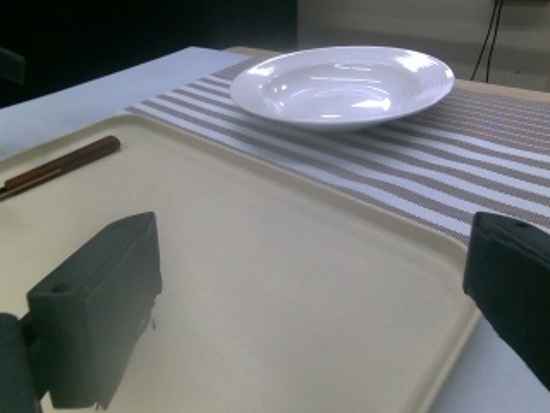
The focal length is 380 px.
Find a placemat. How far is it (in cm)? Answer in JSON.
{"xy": [516, 162], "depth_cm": 28.0}
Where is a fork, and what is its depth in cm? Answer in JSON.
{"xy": [26, 184], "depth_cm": 30.6}
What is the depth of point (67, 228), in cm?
26.3
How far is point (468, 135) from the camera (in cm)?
32.0
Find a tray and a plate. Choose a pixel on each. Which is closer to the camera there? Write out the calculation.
Tray: pixel (258, 258), depth: about 22.0 cm
Plate: pixel (344, 83), depth: about 41.8 cm
Comparison: 22.0 < 41.8
Closer to the camera: tray
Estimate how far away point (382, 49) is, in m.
0.42
